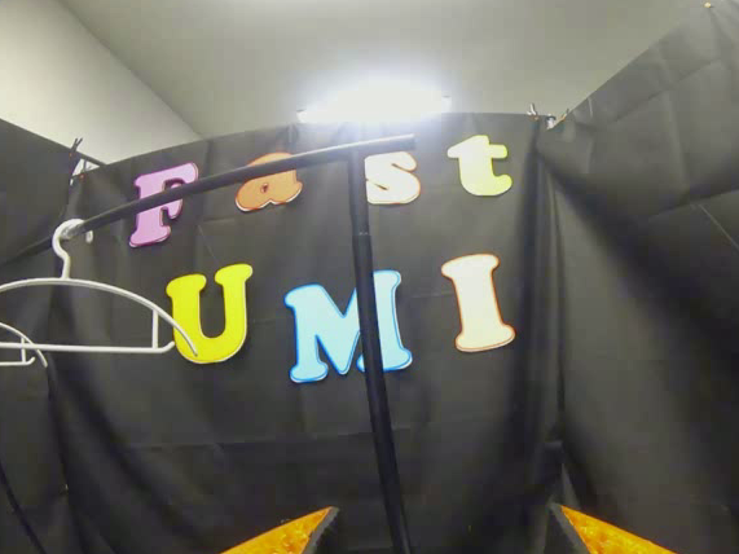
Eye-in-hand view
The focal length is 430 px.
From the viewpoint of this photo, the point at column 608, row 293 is 34.6 in away.
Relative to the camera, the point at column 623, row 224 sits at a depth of 33.3 in.
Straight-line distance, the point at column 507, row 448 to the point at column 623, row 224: 29.1 in.
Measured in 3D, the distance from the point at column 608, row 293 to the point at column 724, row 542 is 27.8 in.
